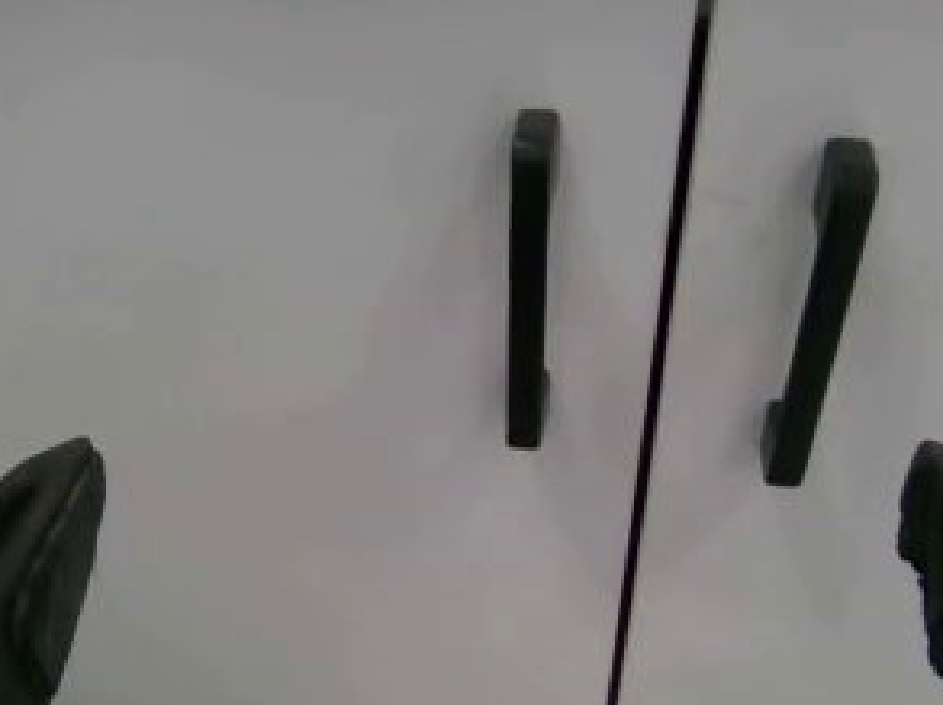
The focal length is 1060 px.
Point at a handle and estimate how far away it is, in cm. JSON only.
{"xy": [844, 194], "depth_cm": 27.5}
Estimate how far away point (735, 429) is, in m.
0.36
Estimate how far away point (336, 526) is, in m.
0.41
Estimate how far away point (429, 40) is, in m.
0.29
